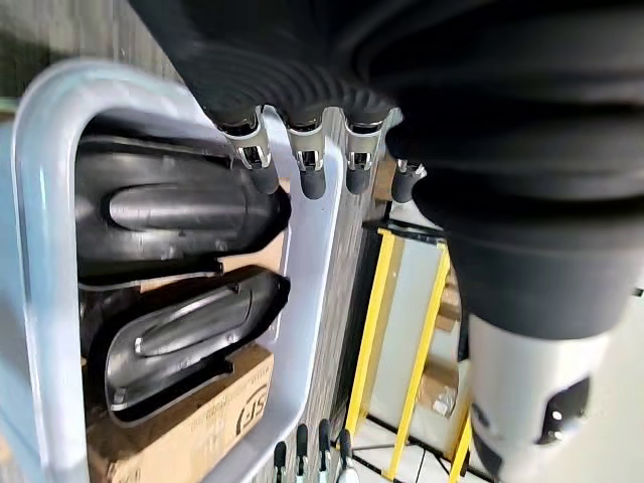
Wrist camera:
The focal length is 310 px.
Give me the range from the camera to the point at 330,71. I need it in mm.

71 mm

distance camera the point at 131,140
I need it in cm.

25.0 cm

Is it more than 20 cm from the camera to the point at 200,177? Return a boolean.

true

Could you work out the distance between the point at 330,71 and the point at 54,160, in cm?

19.6 cm

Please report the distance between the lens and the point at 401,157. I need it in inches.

2.7 in

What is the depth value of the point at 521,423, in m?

0.063 m

